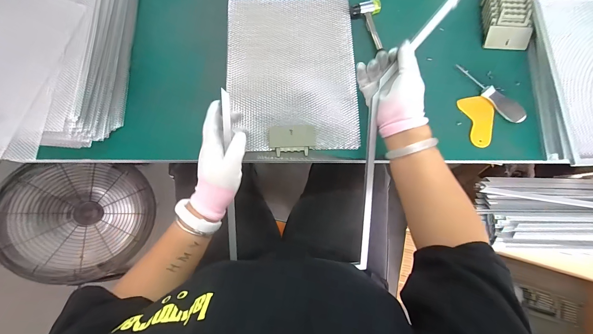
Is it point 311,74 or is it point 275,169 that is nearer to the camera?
point 311,74

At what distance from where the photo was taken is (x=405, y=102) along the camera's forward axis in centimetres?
38.7

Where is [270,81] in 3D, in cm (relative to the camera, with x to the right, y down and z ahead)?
(-5.2, -16.9, 51.6)

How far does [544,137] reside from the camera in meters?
0.493

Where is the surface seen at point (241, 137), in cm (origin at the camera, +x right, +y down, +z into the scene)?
(-8.0, -4.2, 37.7)

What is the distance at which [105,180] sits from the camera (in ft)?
3.071

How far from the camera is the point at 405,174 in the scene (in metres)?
0.388

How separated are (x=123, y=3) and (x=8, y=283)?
177.9 centimetres

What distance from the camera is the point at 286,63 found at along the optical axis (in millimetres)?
524

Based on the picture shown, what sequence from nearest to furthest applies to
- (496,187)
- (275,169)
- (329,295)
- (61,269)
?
(329,295)
(496,187)
(61,269)
(275,169)

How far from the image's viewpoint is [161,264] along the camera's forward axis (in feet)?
1.225

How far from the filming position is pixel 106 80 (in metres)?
0.449

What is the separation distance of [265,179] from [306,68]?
76.4cm

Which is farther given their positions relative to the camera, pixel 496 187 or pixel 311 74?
pixel 496 187

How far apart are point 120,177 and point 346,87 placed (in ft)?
2.953

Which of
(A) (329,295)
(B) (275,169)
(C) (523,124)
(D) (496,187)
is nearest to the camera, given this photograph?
(A) (329,295)

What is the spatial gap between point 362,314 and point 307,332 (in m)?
0.068

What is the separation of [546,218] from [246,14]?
0.837 meters

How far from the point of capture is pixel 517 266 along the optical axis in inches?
39.97

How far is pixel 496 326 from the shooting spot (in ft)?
0.809

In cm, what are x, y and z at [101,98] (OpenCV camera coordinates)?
(-32.7, -11.4, 44.0)

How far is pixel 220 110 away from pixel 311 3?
1.096ft

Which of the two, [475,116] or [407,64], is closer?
[407,64]
